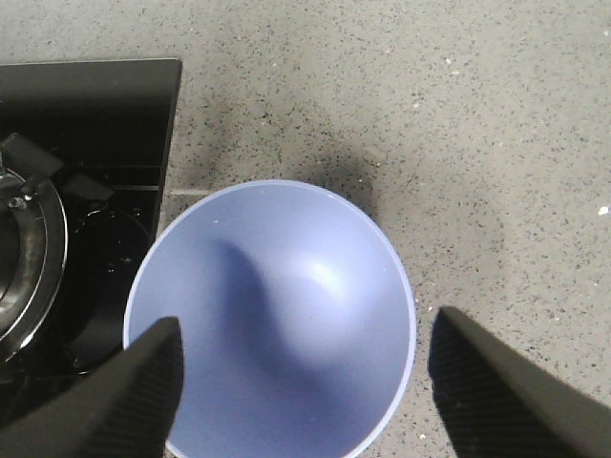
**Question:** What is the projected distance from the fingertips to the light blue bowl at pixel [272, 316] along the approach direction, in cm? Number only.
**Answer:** 16.1

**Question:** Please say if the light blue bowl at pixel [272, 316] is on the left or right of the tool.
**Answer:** left

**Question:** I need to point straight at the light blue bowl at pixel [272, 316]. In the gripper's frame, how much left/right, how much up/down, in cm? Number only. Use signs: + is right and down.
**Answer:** (-2.2, 9.3)

